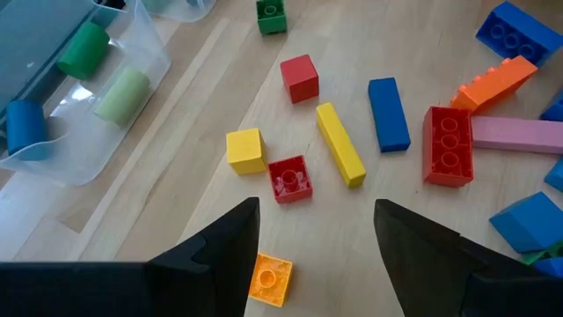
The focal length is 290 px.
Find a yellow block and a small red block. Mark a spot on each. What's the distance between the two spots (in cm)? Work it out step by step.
Yellow block: pixel (348, 162), depth ≈ 23.5 cm
Small red block: pixel (292, 186), depth ≈ 23.7 cm
Offset in the image plane ≈ 5.0 cm
Depth offset = 23.7 - 23.5 = 0.2 cm
Distance = sqrt(offset in the image plane^2 + depth offset^2) = sqrt(5.0^2 + 0.2^2) = 5.0 cm
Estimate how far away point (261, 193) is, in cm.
26.0
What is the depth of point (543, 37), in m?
0.249
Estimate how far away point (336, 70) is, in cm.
30.1
